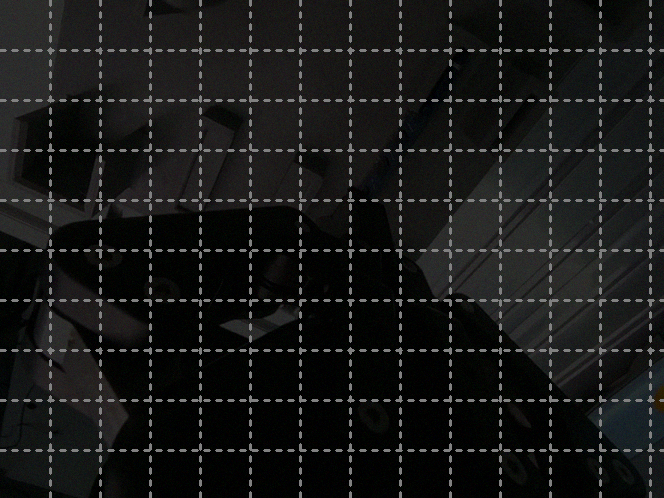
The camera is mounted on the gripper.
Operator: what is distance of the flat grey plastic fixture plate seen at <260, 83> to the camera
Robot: 18.9 centimeters
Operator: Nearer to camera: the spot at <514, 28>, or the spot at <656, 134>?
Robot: the spot at <514, 28>
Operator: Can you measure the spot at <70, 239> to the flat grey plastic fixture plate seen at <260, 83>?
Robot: 13.6 centimeters
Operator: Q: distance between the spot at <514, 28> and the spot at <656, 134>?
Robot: 9.5 centimeters
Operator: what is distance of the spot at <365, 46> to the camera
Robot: 18.0 centimeters
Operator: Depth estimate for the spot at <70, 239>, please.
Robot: 7.6 centimeters
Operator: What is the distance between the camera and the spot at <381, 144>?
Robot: 20.3 centimeters
